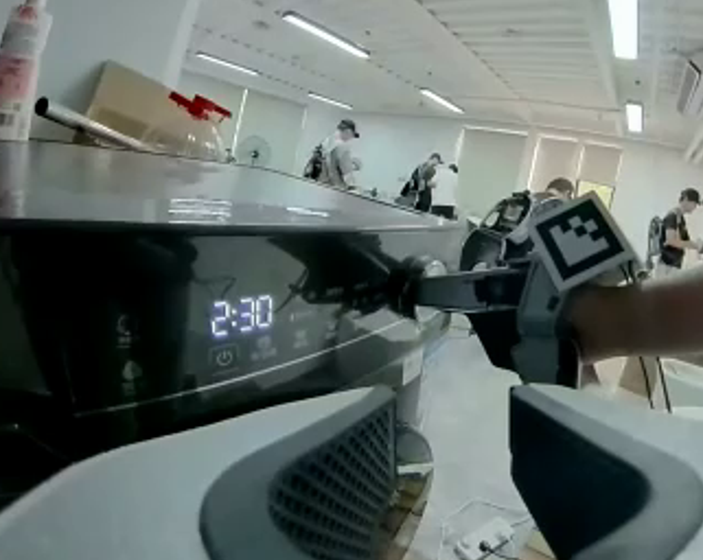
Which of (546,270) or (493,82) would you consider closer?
(546,270)

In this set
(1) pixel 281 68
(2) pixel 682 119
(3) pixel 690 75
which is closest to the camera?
(3) pixel 690 75

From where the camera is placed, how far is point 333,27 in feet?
11.471

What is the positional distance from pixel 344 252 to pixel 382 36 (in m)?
4.293

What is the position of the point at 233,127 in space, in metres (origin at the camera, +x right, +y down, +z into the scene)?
(-2.148, -2.517, 5.496)

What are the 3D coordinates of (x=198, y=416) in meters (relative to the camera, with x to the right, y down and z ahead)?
(-0.094, 0.082, 0.200)

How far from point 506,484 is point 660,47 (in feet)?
11.293

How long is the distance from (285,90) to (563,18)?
453.5 centimetres

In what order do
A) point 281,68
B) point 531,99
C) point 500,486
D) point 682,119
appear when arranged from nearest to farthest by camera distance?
point 500,486 → point 682,119 → point 531,99 → point 281,68

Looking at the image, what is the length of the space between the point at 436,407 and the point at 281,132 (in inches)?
202.62

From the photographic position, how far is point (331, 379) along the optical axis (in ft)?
0.898

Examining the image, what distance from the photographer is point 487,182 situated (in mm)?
4310

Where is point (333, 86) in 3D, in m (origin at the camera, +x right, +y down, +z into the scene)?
(-0.432, -3.101, 4.950)

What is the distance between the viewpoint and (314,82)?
503.3 centimetres

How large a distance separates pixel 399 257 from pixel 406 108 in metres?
5.222

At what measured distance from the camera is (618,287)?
0.639 feet

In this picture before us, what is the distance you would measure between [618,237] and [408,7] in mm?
3485

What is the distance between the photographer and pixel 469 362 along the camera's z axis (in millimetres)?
2384

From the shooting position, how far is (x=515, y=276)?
0.235 metres

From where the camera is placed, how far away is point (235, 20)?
3788 mm

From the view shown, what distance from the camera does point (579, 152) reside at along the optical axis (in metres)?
3.499

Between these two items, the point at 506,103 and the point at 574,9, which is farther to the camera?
the point at 506,103

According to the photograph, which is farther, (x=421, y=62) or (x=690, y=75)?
(x=421, y=62)
